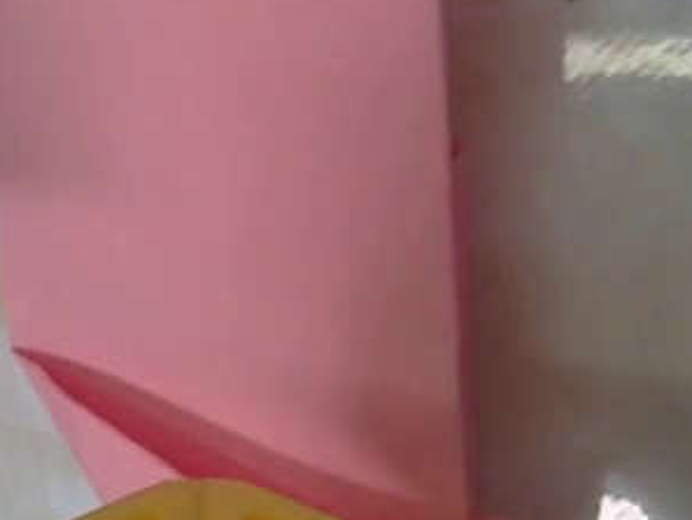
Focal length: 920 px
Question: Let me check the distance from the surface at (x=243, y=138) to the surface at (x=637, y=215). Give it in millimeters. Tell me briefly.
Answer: Taking depth into account, the surface at (x=243, y=138) and the surface at (x=637, y=215) are 50 mm apart.

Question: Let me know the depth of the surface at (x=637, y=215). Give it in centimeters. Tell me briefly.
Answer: The surface at (x=637, y=215) lies at roughly 10.2 cm from the camera.

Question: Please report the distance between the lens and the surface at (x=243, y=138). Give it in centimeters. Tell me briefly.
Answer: The surface at (x=243, y=138) is at a depth of 12.2 cm.

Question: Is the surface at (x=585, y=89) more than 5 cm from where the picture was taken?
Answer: yes

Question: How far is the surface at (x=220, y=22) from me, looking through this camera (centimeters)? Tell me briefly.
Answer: Looking through the camera, the surface at (x=220, y=22) is about 12.0 cm away.

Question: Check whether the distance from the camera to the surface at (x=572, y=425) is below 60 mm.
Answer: no

